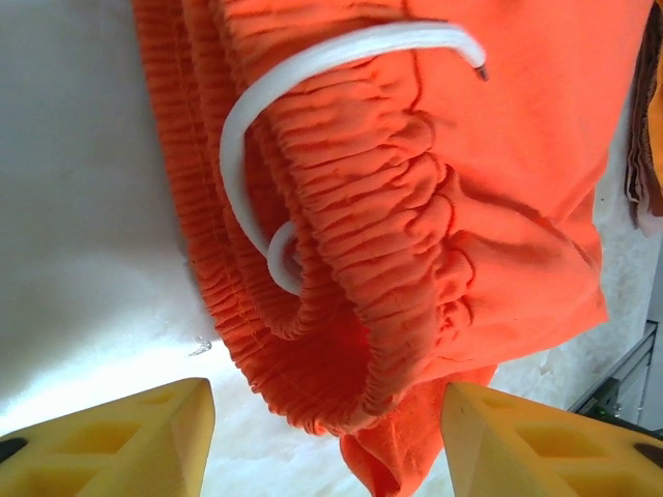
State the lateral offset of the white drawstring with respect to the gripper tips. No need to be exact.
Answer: 1 cm to the right
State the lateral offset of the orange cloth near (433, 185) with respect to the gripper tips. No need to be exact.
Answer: 3 cm to the right
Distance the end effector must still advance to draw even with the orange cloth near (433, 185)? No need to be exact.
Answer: 3 cm
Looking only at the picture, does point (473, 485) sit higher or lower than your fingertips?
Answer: lower
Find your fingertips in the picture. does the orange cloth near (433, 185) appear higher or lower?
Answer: higher
